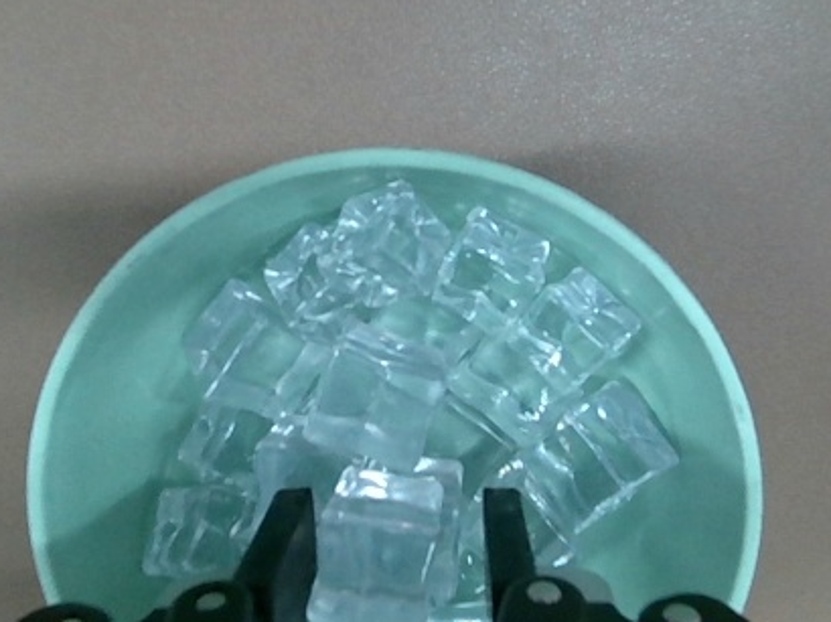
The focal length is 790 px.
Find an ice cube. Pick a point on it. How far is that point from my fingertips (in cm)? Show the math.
Where the fingertips would meet: pixel (396, 531), depth ≈ 16.4 cm
Ice cube: pixel (384, 517), depth ≈ 15.7 cm
Ahead = object depth − fingertip depth = 15.7 − 16.4 = -0.7 cm
Right of the fingertips ≈ -0.2 cm
Down from the fingertips ≈ -0.5 cm
Straight-line distance = √(ahead² + right² + down²) = √((-0.7)² + (-0.2)² + (-0.5)²) = 0.9 cm
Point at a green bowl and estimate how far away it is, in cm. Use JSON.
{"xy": [116, 404], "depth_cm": 15.5}
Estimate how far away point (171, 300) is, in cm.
15.3
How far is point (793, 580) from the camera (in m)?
0.195
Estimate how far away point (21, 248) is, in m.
0.187
